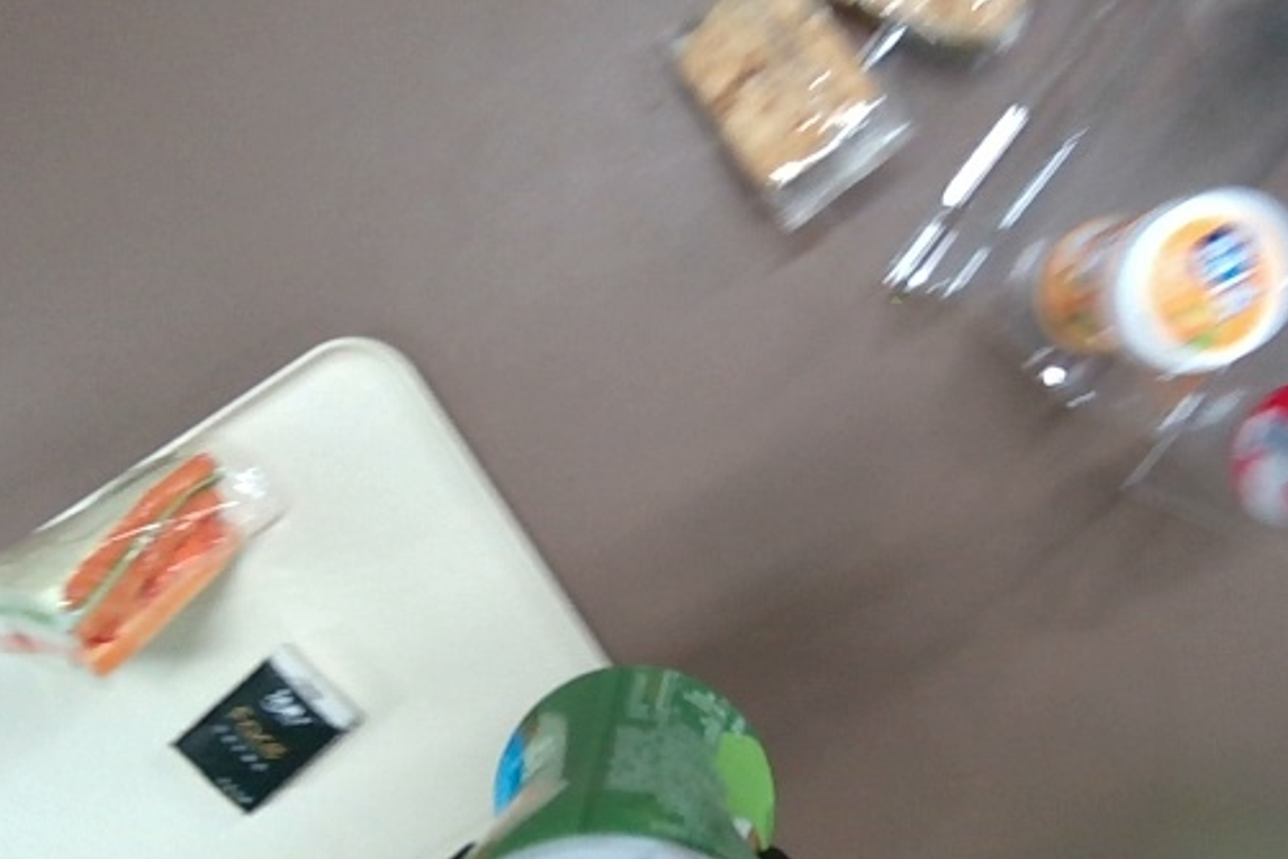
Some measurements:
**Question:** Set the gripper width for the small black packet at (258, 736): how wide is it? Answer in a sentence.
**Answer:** It's about 2.1 inches across.

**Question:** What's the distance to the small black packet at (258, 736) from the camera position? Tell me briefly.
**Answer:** Roughly 19.4 inches from the viewpoint.

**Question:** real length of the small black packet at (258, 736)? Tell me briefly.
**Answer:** close to 3.0 inches

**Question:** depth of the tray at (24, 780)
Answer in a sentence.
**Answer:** The depth is 20.6 inches.

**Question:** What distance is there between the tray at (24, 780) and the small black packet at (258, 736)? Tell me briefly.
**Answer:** Approximately 5.8 inches.

